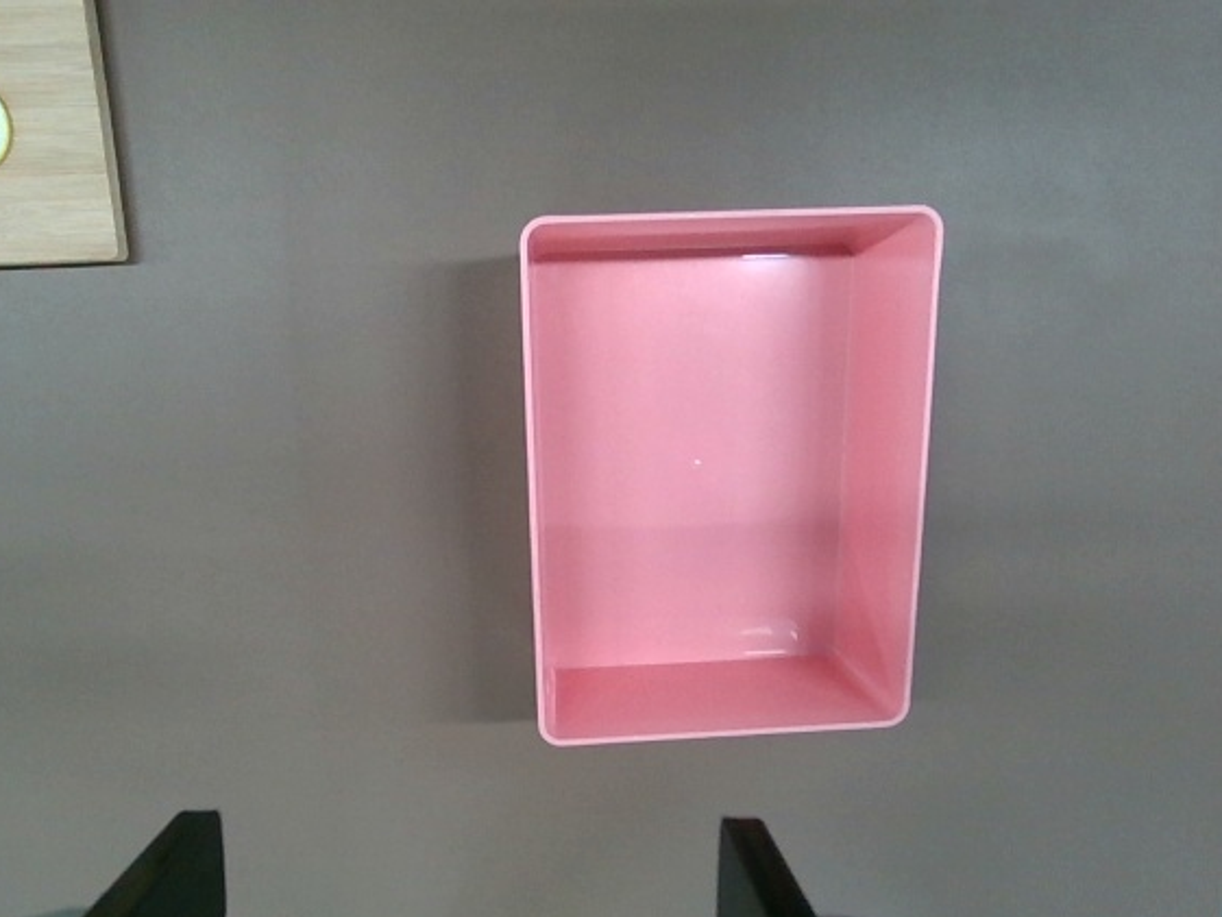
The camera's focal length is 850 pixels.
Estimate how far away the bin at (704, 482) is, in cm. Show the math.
Actual span ≈ 25.7 cm
Edge pixels: (529, 481), (927, 470)
Apparent span = √((927 − 529)² + (481 − 470)²) = 398 px
Distance = focal length × actual span ÷ apparent span = 850 × 25.7 ÷ 398 = 54.9 cm
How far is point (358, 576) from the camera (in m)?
0.61
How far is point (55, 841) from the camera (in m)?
0.65
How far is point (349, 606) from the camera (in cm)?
61.4
